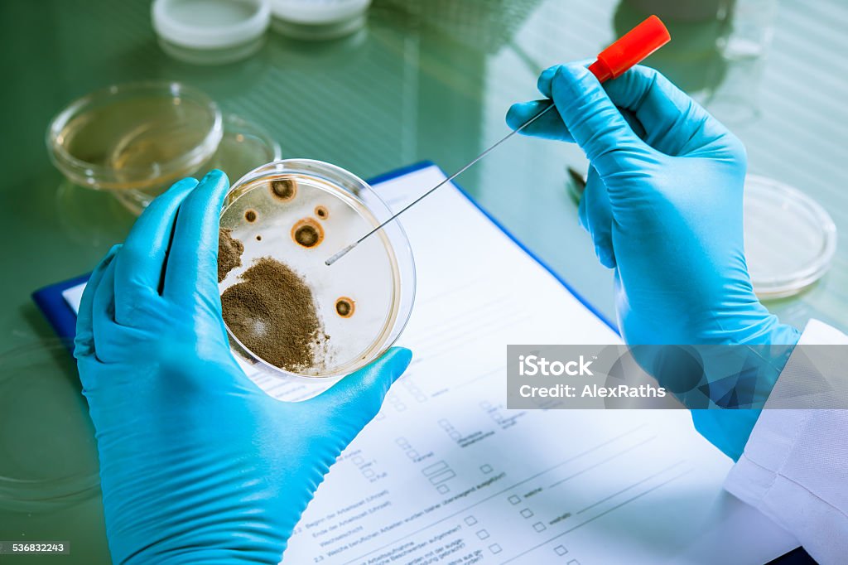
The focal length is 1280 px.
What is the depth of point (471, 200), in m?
0.63
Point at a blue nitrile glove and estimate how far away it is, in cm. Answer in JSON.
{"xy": [666, 219], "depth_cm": 49.7}
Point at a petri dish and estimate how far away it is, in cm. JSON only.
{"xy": [334, 289], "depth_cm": 47.8}
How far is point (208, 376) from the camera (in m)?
0.45
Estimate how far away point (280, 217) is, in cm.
47.7
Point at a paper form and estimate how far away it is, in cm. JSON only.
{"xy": [498, 451], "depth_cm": 51.4}
